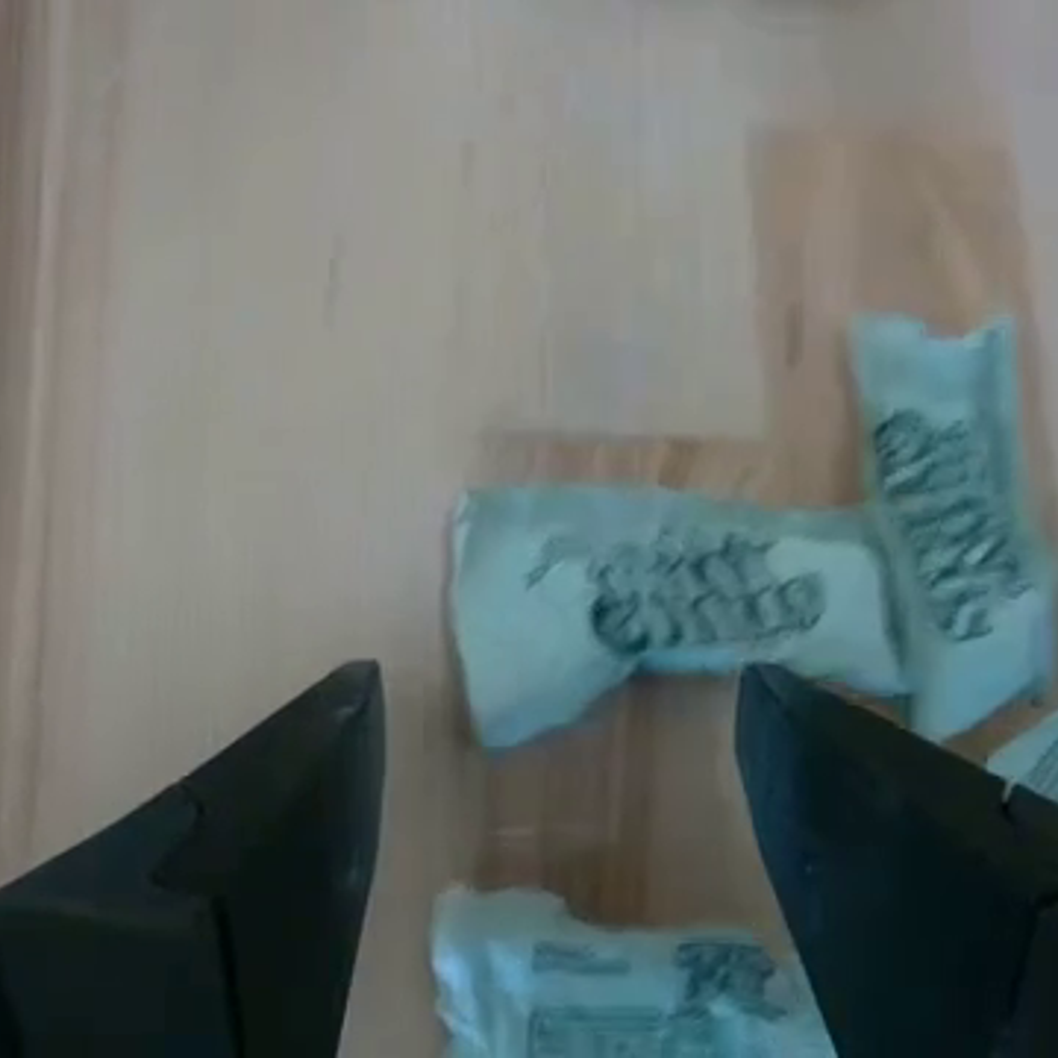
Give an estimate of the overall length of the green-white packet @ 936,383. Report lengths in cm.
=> 5.4cm
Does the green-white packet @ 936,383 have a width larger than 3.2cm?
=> No
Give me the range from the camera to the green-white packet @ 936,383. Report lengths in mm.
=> 129mm
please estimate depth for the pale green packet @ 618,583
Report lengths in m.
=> 0.117m
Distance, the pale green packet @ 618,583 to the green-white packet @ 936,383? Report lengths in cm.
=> 5.4cm
